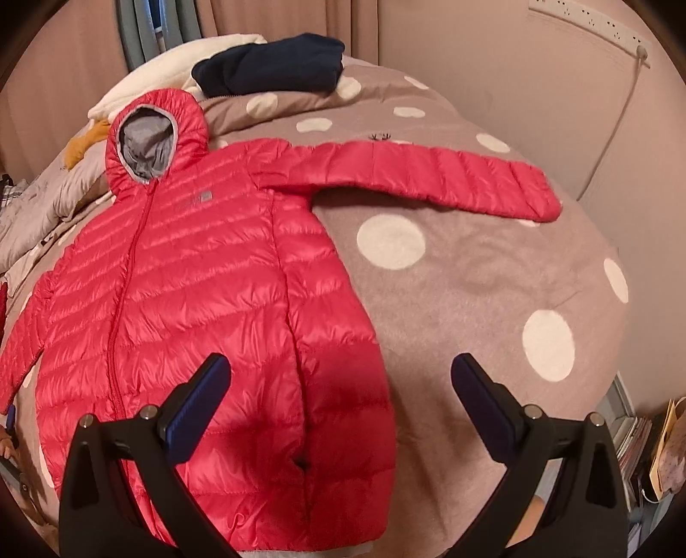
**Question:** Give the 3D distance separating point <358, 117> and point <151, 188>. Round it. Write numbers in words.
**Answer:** Fifteen inches.

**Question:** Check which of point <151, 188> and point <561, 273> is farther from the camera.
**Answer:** Point <151, 188>.

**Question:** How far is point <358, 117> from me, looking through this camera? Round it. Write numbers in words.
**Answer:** Seventeen inches.

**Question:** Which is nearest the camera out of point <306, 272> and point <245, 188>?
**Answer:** Point <306, 272>.

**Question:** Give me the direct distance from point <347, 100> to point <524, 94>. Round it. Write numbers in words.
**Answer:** Twenty-three inches.

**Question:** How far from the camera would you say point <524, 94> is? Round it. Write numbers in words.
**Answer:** Twenty inches.

